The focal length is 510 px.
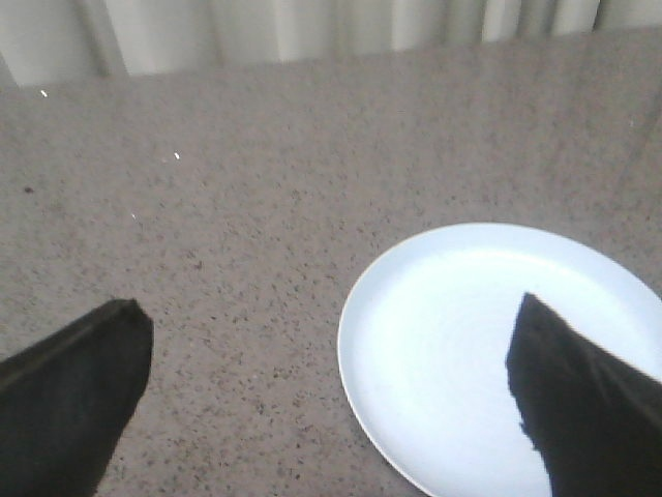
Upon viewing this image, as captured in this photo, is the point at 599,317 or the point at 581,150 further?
the point at 581,150

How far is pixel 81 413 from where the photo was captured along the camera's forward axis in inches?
3.08

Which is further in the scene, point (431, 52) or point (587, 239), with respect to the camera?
point (431, 52)

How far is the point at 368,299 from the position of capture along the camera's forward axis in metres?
0.314

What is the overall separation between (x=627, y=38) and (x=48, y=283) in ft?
2.028

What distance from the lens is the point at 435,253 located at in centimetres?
34.1

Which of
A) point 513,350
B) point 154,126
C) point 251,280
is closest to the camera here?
point 513,350

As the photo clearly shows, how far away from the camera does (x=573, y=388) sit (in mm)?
81

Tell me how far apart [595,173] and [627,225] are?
2.28 inches

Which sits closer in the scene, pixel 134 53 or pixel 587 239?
pixel 587 239

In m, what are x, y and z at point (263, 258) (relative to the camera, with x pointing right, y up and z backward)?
(-0.049, -0.023, -0.360)

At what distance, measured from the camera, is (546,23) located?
1.963 ft

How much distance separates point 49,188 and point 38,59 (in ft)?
0.743

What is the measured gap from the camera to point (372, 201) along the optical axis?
0.396m

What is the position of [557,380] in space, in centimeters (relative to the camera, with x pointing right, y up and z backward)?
(3.7, -2.6, -8.5)

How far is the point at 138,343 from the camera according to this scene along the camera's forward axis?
0.307ft

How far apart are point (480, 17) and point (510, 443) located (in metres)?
0.484

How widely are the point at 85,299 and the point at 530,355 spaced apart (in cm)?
32.2

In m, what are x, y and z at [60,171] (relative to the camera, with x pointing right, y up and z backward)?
(-0.241, 0.048, -0.454)

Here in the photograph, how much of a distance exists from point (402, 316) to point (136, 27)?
44.5 centimetres

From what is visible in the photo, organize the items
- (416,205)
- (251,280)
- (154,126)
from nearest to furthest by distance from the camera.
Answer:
(251,280), (416,205), (154,126)

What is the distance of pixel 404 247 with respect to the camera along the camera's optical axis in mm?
334

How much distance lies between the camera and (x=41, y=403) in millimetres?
70
